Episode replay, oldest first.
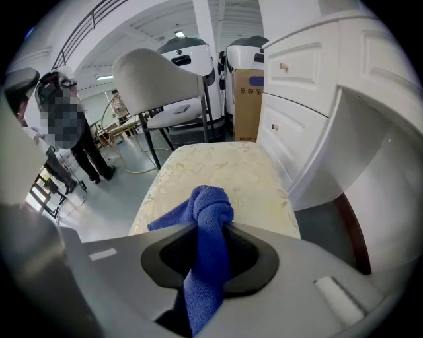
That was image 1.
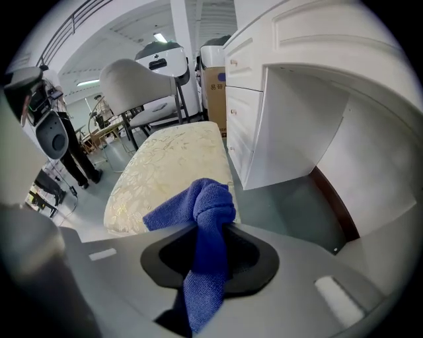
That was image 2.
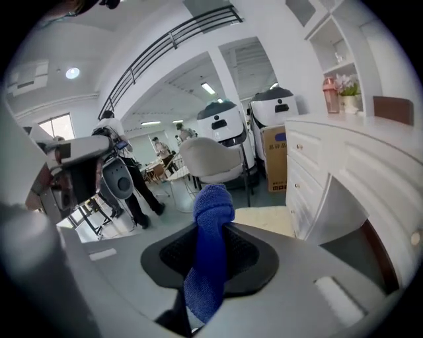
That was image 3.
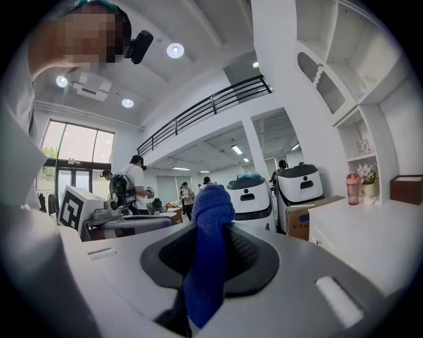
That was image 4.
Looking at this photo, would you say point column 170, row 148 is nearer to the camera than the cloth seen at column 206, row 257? nope
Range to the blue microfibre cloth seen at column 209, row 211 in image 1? 0.098 m
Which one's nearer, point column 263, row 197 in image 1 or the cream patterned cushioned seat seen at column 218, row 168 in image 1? point column 263, row 197 in image 1
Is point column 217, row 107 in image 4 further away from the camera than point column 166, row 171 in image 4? nope
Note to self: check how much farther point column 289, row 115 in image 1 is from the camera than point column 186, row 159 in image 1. 0.044 m
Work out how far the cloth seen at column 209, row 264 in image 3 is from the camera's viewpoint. 0.074 m
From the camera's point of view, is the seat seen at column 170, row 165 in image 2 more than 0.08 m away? yep
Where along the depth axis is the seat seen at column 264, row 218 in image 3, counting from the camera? 0.355 m
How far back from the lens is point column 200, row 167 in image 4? 5.577 m
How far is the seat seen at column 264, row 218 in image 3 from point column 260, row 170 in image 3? 1.176 m
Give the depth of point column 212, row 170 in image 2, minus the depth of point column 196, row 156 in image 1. -0.056 m
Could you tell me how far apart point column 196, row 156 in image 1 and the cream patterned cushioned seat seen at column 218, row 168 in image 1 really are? 0.064 m
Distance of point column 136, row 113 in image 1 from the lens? 0.400 m
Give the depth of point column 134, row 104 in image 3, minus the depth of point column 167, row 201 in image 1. 1.874 m
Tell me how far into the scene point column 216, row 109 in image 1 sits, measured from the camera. 0.914 m
